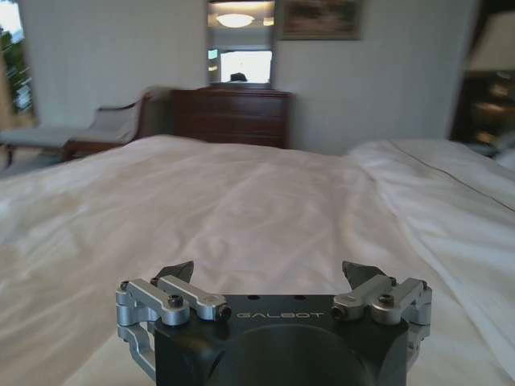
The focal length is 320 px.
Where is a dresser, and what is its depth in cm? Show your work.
Pixel: (220, 116)
Endpoints: (172, 111), (287, 119)
Span in pixels = sqrt((287 - 172)**2 + (119 - 111)**2) = 115 px
Physical span ~ 114.1 cm
Depth = focal length * physical span / span in pixels = 320 * 114.1 / 115 = 317.5 cm
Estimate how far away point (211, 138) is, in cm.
311.3
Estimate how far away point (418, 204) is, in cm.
61.1
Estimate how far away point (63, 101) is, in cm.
386.0
